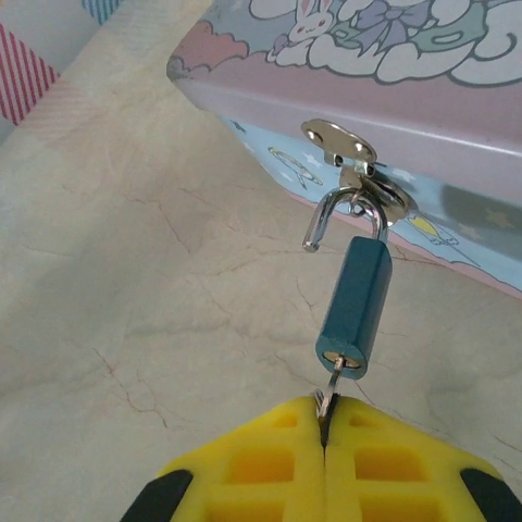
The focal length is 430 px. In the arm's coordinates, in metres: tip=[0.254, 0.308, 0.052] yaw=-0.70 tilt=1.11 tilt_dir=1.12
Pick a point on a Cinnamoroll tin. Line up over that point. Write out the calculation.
Cinnamoroll tin: at (497, 98)
Spot straight below the gripper: (391, 453)
Offset right in the image ≈ 0.050 m
Offset up in the image ≈ 0.038 m
Image right, in the arm's axes = (cos(yaw), sin(yaw)) = (cos(-0.70), sin(-0.70)) = (0.765, -0.644)
Image up, in the arm's axes = (-sin(yaw), cos(yaw)) = (0.644, 0.765)
Move = offset right * image right + offset up * image up = 0.050 * (0.765, -0.644) + 0.038 * (0.644, 0.765) = (0.063, -0.003) m
Goal = tip + move = (0.254, 0.308) + (0.063, -0.003) = (0.317, 0.305) m
Length of the move = sqrt(0.063^2 + (-0.003)^2) = 0.063 m
Lined up before the move (within 0.02 m)? 0.063 >= 0.02, so no
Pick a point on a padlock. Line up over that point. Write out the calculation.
Padlock: at (352, 305)
Spot straight below the gripper: (391, 453)
Offset right in the image ≈ 0.015 m (as if seen from straight overhead; perspective puts the point's pixel left of the landing spot)
Offset up in the image ≈ 0.018 m
Image right, in the arm's axes = (cos(yaw), sin(yaw)) = (cos(-0.70), sin(-0.70)) = (0.765, -0.644)
Image up, in the arm's axes = (-sin(yaw), cos(yaw)) = (0.644, 0.765)
Move = offset right * image right + offset up * image up = 0.015 * (0.765, -0.644) + 0.018 * (0.644, 0.765) = (0.023, 0.004) m
Goal = tip + move = (0.254, 0.308) + (0.023, 0.004) = (0.277, 0.312) m
Length of the move = sqrt(0.023^2 + 0.004^2) = 0.023 m
Lined up before the move (within 0.02 m)? 0.023 >= 0.02, so no
